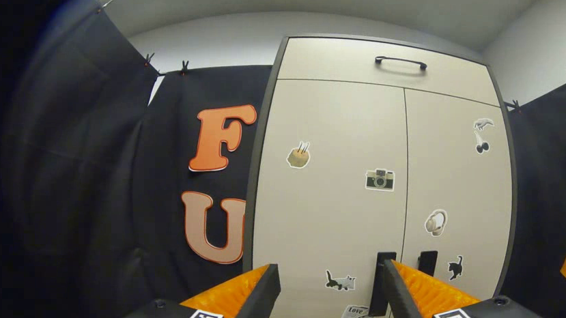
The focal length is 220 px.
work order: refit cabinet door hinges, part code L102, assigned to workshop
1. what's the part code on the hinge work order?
the part code is L102.
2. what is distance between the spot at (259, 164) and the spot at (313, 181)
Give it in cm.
The vector from the spot at (259, 164) to the spot at (313, 181) has a length of 10.2cm.
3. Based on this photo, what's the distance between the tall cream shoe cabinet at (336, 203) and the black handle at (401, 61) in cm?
The direct distance between the tall cream shoe cabinet at (336, 203) and the black handle at (401, 61) works out to 37.0cm.
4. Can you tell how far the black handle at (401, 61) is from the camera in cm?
The estimated depth of the black handle at (401, 61) from the camera is 38.4cm.
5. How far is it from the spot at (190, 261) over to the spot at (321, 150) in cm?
Taking depth into account, the spot at (190, 261) and the spot at (321, 150) are 86.2cm apart.
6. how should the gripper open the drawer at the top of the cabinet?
hook or grip the dark bar handle and pull it straight out slowly.
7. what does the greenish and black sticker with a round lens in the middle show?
it shows a camera.
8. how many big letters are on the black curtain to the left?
there are two big letters on it.
